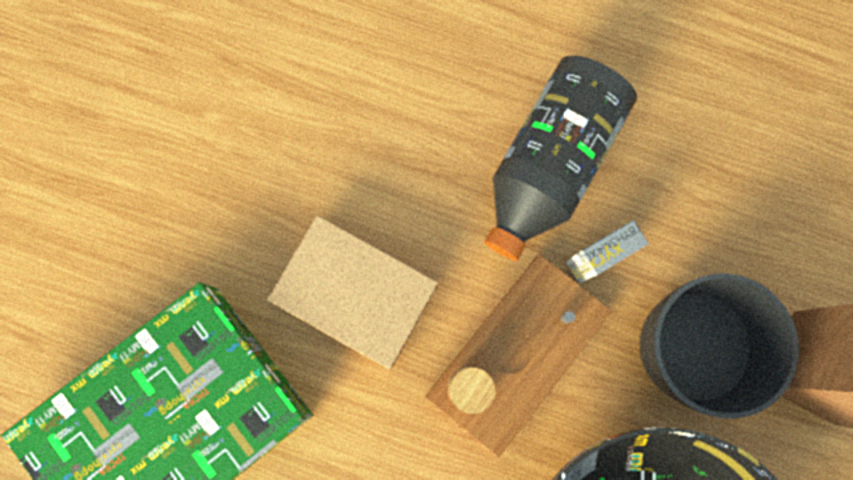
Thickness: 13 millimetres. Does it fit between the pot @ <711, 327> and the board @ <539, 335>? Yes
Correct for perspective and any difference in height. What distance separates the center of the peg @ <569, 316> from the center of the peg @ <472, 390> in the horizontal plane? 95 millimetres
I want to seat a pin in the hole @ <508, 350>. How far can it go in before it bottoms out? 3 millimetres
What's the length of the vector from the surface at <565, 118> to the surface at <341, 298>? 219 millimetres
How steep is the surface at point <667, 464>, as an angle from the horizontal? 51 deg
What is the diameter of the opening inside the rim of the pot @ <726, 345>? 97 millimetres
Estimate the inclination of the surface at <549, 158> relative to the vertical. 84 deg
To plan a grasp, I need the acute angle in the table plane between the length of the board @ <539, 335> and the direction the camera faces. 37 deg
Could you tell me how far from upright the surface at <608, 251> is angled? 90 deg
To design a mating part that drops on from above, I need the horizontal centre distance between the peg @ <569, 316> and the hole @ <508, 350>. 53 millimetres
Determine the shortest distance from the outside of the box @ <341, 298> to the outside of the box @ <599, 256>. 107 millimetres
